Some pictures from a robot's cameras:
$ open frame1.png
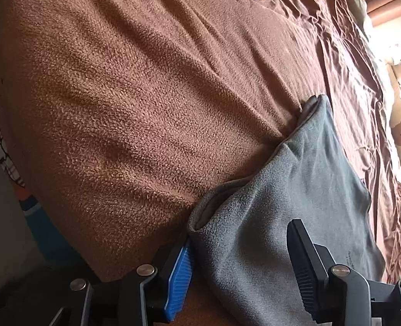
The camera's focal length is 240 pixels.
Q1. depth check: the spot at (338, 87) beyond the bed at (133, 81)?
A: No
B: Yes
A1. B: Yes

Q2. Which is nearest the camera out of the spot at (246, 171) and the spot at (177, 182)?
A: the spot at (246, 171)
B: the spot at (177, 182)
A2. B: the spot at (177, 182)

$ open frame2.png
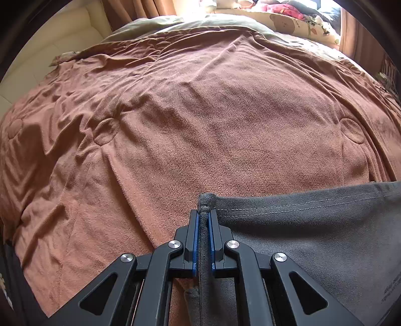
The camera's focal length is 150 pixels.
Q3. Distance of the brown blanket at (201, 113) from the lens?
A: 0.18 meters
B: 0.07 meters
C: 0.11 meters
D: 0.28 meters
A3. A: 0.18 meters

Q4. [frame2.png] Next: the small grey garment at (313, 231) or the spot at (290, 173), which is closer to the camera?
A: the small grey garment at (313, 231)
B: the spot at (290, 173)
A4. A: the small grey garment at (313, 231)

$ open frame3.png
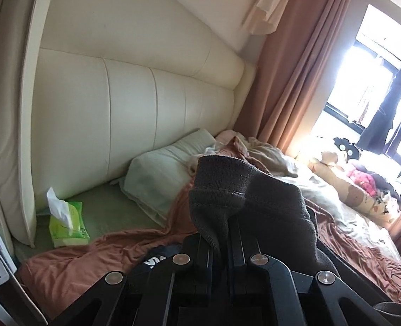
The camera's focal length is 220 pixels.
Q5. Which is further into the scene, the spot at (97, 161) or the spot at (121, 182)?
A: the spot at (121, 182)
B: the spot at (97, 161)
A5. A: the spot at (121, 182)

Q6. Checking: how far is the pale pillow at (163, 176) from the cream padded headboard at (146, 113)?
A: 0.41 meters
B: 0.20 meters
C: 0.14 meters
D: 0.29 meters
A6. B: 0.20 meters

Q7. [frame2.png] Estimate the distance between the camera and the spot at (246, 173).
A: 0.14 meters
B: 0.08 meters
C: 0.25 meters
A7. A: 0.14 meters

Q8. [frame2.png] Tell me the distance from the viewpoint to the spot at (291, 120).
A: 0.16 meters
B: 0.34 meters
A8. A: 0.16 meters

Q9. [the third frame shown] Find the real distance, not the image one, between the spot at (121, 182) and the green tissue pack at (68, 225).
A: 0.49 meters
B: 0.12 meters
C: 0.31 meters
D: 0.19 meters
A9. C: 0.31 meters

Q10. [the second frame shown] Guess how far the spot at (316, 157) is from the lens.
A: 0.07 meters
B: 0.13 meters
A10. B: 0.13 meters

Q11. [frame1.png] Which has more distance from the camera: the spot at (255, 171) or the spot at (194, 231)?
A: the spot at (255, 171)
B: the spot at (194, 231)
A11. A: the spot at (255, 171)

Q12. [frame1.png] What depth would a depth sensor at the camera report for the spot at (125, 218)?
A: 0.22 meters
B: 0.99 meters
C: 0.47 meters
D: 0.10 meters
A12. D: 0.10 meters

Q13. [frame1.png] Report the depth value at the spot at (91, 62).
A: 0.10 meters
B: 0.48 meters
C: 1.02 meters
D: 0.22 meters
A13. A: 0.10 meters

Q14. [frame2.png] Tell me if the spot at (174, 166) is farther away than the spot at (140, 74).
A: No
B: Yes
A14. A: No

